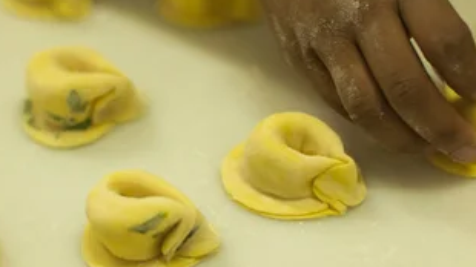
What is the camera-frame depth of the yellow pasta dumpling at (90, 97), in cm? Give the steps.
Edge pixels: (23, 104), (143, 104)
Real size across the line of sight ≈ 5.1 cm
Size in the image = 143 - 23 = 120 px
Focal length ≈ 1070 px
Distance = focal length × real size / size in the image = 1070 × 5.1 / 120 = 45.5 cm
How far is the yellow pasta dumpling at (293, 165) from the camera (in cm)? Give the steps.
Edge pixels: (221, 181), (365, 182)
Real size across the line of sight ≈ 5.7 cm
Size in the image = √((365 - 221)² + (182 - 181)²) = 144 px
Distance = focal length × real size / size in the image = 1070 × 5.7 / 144 = 42.4 cm
